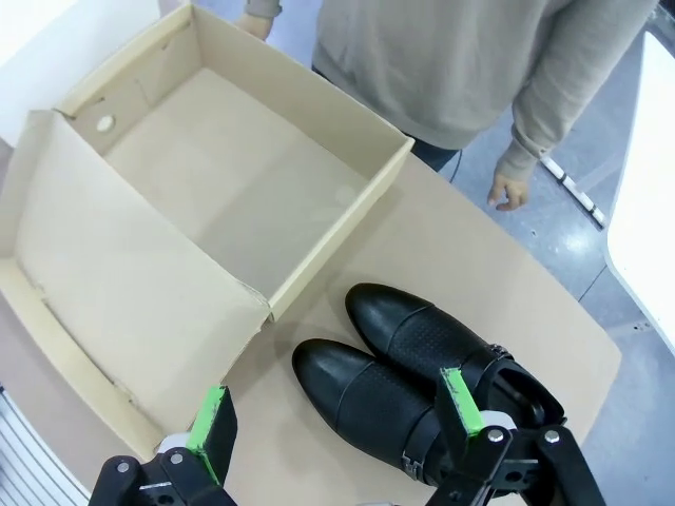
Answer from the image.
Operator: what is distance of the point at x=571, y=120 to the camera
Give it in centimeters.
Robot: Close to 46.6 centimeters.
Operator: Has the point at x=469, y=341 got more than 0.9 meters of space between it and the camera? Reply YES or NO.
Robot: NO
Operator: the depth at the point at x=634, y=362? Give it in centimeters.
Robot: Depth: 138.4 centimeters.
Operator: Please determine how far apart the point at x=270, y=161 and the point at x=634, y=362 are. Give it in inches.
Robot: Approximately 73.3 inches.
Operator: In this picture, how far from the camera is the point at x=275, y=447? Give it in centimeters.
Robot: I'd say 37.7 centimeters.
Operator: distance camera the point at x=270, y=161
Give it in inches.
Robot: Roughly 18.1 inches from the viewpoint.
